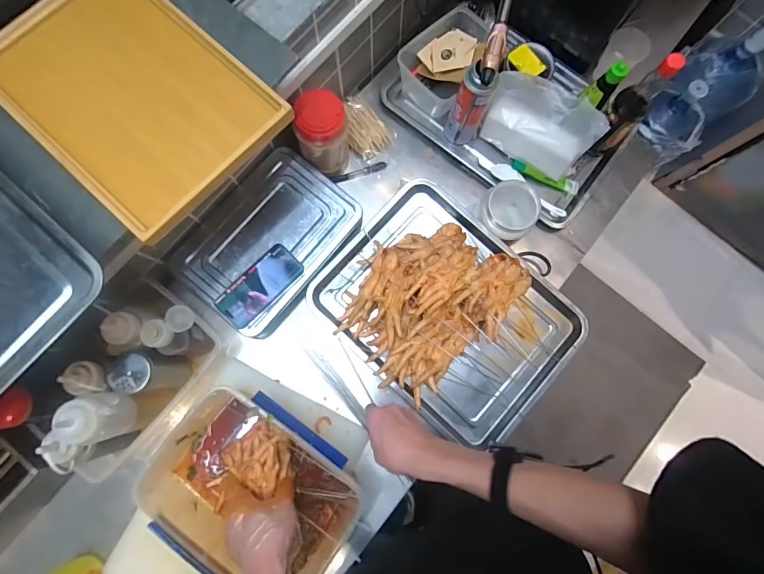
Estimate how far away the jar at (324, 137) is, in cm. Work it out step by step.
Endpoints: (321, 88), (327, 176)
Actual size ≈ 16.5 cm
Size in pixels = sqrt((327 - 321)^2 + (176 - 88)^2) = 88 px
Focal length ≈ 400 px
Distance from the camera = focal length * actual size / size in pixels = 400 * 16.5 / 88 = 75.0 cm
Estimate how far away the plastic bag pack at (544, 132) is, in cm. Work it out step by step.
Endpoints: (500, 74), (608, 128)
Actual size ≈ 23.5 cm
Size in pixels = sqrt((608 - 500)^2 + (128 - 74)^2) = 121 px
Distance from the camera = focal length * actual size / size in pixels = 400 * 23.5 / 121 = 77.7 cm
